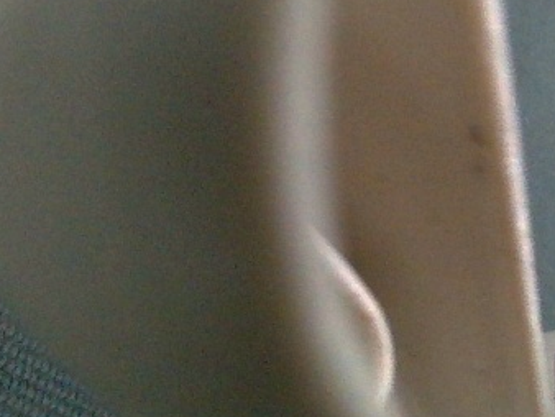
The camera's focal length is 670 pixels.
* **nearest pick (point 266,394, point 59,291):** Point 266,394
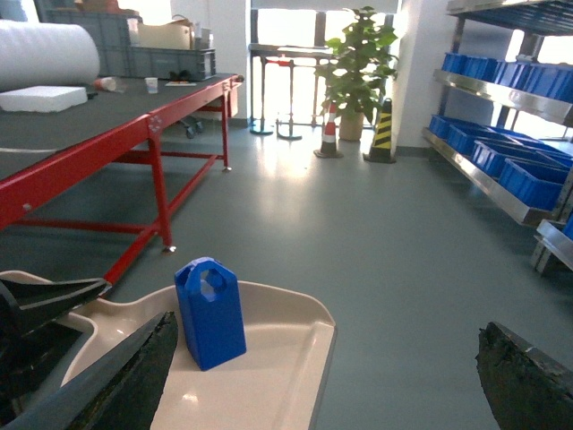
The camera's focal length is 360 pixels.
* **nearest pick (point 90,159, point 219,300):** Point 219,300
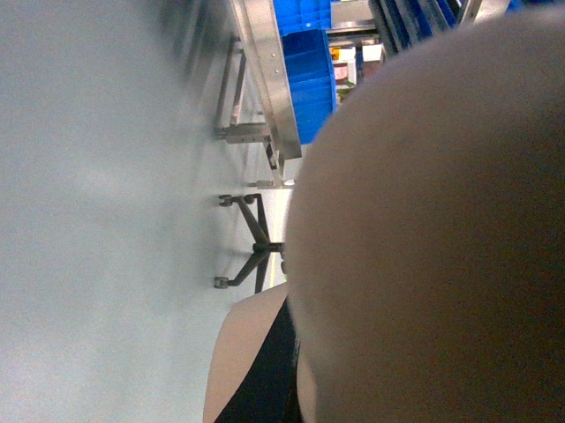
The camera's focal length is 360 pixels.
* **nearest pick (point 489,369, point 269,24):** Point 489,369
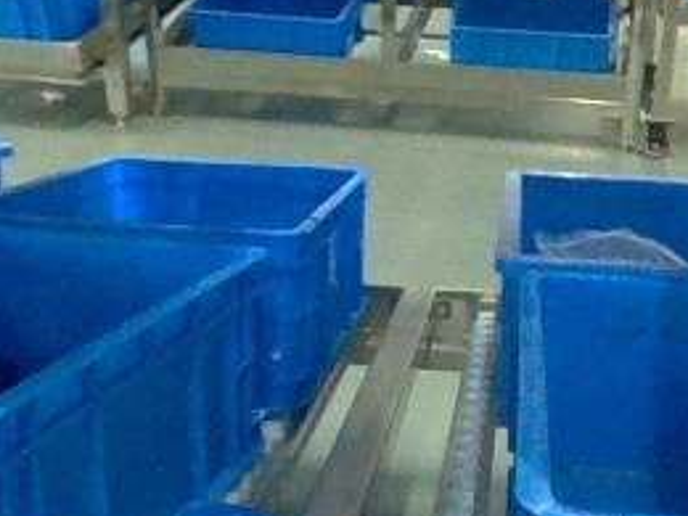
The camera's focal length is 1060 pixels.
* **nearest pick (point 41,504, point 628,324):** Point 41,504
